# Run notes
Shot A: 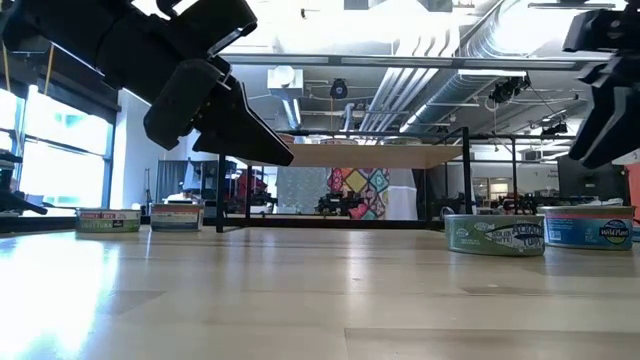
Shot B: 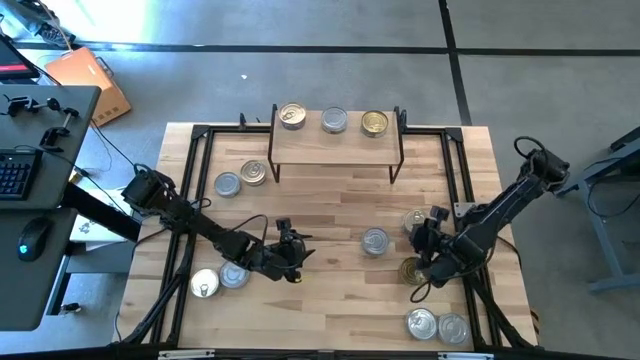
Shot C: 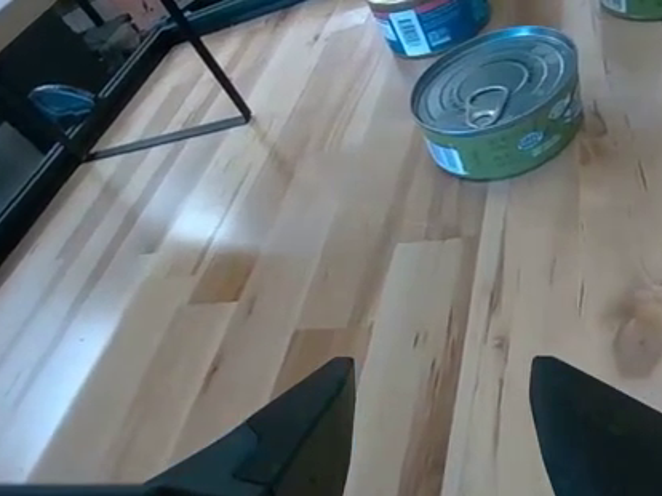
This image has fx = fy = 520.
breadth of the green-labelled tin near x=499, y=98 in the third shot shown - 77 millimetres
